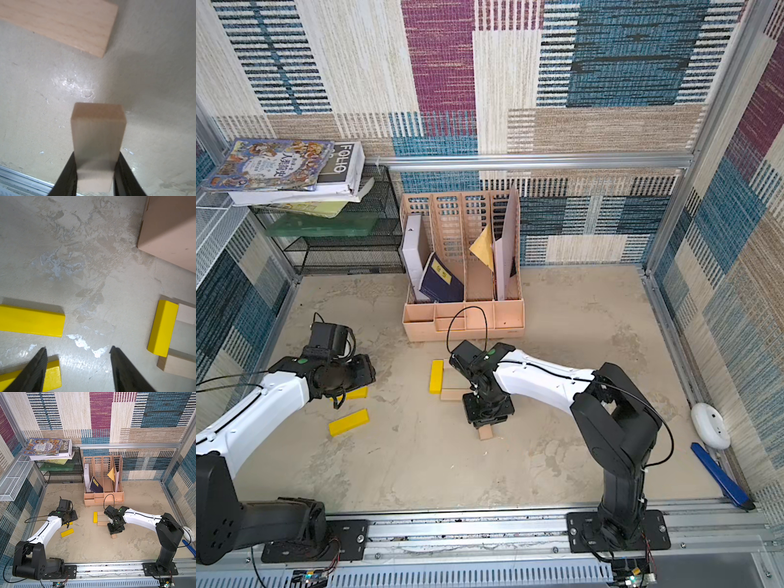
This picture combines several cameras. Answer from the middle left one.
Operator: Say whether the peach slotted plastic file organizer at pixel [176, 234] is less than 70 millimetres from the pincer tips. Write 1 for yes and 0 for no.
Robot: 0
